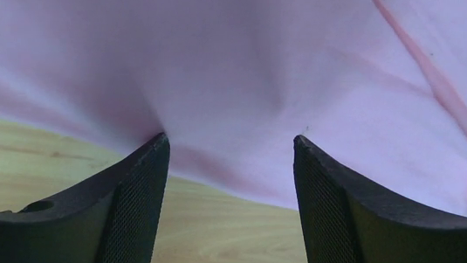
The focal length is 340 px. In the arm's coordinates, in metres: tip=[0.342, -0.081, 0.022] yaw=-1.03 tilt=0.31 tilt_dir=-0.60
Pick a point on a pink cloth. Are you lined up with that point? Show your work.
Pink cloth: pixel (236, 19)
Going straight down, the gripper lands at: (222, 123)
Gap right in the image ≈ 0.006 m
Gap up in the image ≈ 0.052 m
Image right, in the arm's axes = (cos(yaw), sin(yaw)) = (cos(-1.03), sin(-1.03)) = (0.515, -0.857)
Image up, in the arm's axes = (-sin(yaw), cos(yaw)) = (0.857, 0.515)
Move = gap right × image right + gap up × image up = 0.006 × (0.515, -0.857) + 0.052 × (0.857, 0.515) = (0.048, 0.022) m
Goal = tip + move = (0.342, -0.081) + (0.048, 0.022) = (0.390, -0.059) m
Length of the move = √(0.048² + 0.022²) = 0.053 m
Lined up (within 0.02 m)? 0.053 ≥ 0.02, so no
